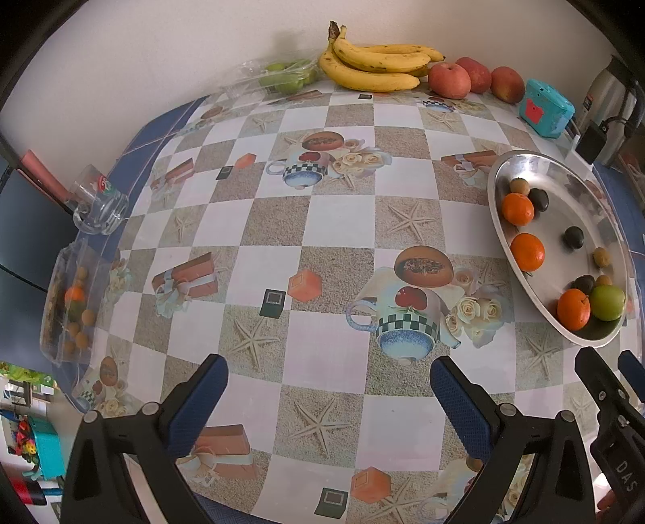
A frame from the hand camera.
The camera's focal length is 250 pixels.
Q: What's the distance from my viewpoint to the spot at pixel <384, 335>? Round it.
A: approximately 19 centimetres
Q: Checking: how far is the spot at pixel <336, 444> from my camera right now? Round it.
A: approximately 16 centimetres
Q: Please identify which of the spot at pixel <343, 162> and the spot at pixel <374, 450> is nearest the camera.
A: the spot at pixel <374, 450>
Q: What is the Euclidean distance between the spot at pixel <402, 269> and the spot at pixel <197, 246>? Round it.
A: approximately 22 centimetres
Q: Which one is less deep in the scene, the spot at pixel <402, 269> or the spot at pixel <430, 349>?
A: the spot at pixel <430, 349>
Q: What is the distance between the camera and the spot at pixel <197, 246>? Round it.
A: approximately 25 centimetres
